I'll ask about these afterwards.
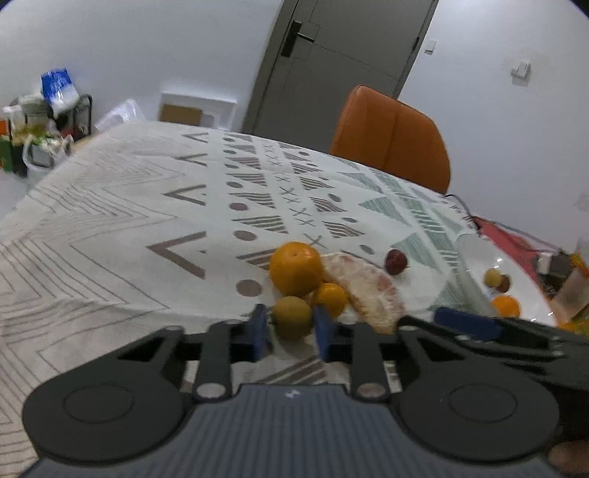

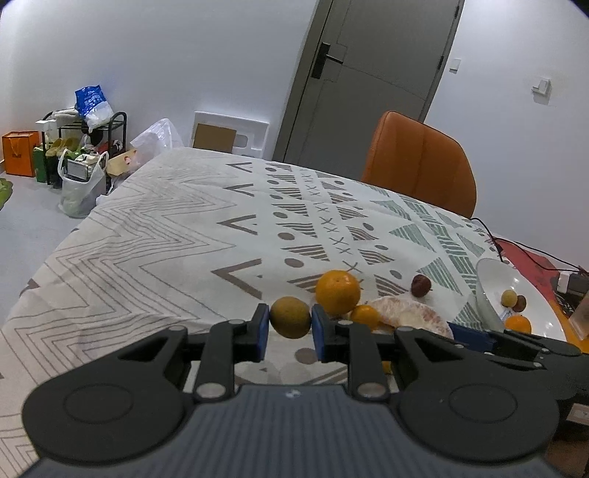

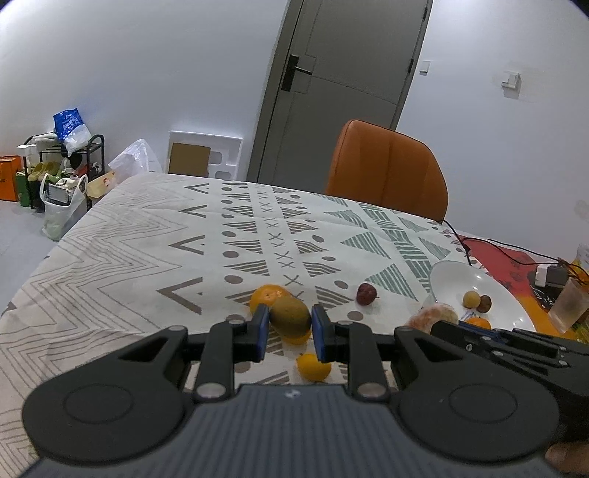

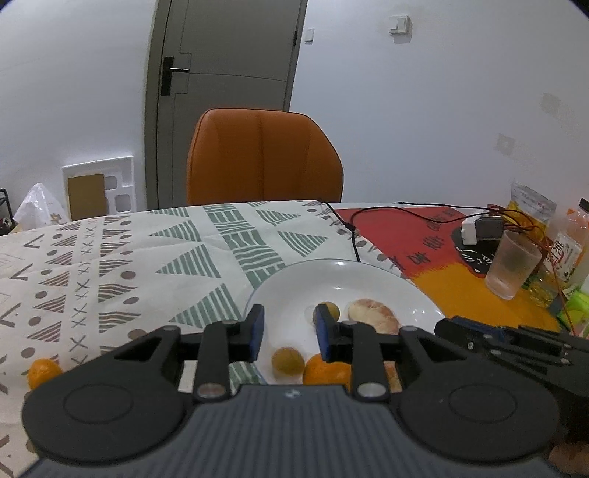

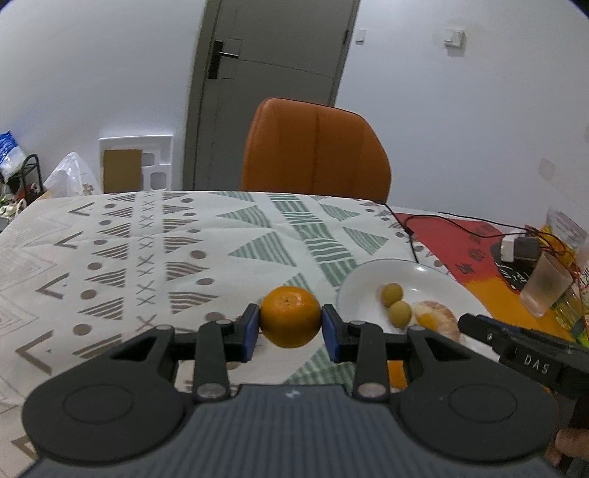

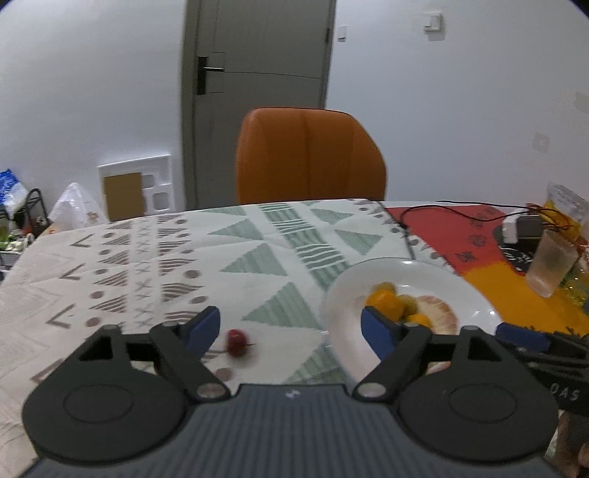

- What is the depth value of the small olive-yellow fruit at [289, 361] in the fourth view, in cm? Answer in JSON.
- {"result_cm": 20.6}
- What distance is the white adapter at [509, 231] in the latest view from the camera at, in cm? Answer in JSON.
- {"result_cm": 47.1}
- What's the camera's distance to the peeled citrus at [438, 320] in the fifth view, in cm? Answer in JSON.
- {"result_cm": 26.9}
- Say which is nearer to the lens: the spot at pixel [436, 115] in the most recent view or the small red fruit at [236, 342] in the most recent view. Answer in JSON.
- {"result": "small red fruit at [236, 342] in the most recent view"}
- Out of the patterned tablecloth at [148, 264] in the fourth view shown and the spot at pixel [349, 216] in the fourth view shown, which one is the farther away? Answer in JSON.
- {"result": "spot at pixel [349, 216] in the fourth view shown"}
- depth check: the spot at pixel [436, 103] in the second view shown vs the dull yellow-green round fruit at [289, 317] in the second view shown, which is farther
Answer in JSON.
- {"result": "spot at pixel [436, 103] in the second view shown"}
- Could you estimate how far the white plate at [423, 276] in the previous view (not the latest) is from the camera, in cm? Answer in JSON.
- {"result_cm": 31.4}
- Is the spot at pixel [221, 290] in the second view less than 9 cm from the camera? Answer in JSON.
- {"result": false}
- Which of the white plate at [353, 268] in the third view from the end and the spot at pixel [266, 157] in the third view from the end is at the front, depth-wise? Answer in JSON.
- {"result": "white plate at [353, 268] in the third view from the end"}
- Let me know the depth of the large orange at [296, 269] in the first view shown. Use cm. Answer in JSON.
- {"result_cm": 18.2}
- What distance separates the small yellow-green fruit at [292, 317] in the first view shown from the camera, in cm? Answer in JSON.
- {"result_cm": 15.3}
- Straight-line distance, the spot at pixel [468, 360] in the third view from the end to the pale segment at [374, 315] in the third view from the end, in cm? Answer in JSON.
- {"result_cm": 21.8}
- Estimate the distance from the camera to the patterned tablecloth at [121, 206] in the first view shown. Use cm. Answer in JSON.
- {"result_cm": 20.5}
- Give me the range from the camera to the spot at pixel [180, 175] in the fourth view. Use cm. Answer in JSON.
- {"result_cm": 155.3}
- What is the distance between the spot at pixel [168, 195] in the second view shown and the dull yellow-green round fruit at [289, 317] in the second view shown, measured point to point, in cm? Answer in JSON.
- {"result_cm": 25.4}
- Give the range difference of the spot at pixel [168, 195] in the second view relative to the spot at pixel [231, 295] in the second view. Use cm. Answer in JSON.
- {"result_cm": 9.5}
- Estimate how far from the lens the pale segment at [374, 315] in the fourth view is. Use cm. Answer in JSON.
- {"result_cm": 27.5}
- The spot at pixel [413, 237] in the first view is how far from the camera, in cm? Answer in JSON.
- {"result_cm": 33.6}
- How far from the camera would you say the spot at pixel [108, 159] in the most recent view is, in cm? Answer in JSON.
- {"result_cm": 130.3}
